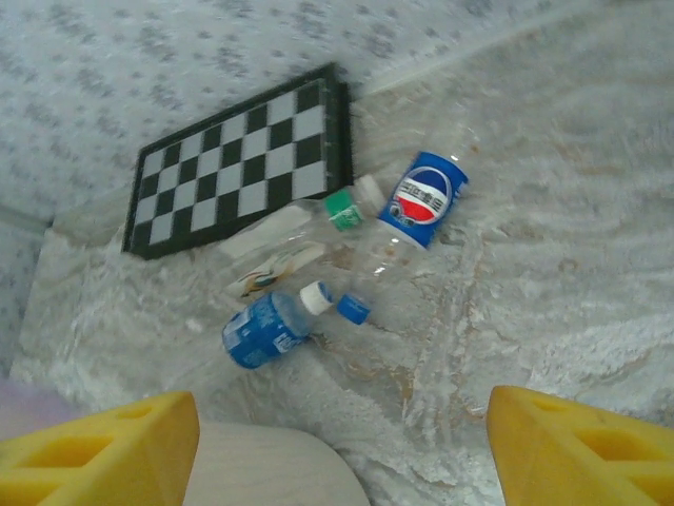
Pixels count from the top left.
Question: Compute the depth of the Pepsi-label bottle at pixel (420,199) in camera coordinates. Give it in inches. Digits only.
Answer: 14.6

Question: By how much does the camera's distance to the small blue-label bottle at pixel (264,329) exceed its distance to the surface at (70,439) (inches)? Digits only.
Answer: 13.2

Question: Give me the range from the camera to the green-capped bottle at pixel (283,242). Give it in inches. Digits only.
Answer: 17.2

Question: I want to know how far the surface at (583,106) is from the camera. Give it in inches. Digits only.
Answer: 15.1

Question: Depth to the surface at (520,263), please. Give it in inches. Digits only.
Answer: 14.5

Question: which one is more distant the surface at (137,382) or the surface at (531,316)
Answer: surface at (137,382)

Question: which is nearer, the surface at (127,279) or the surface at (504,98)
Answer: surface at (504,98)

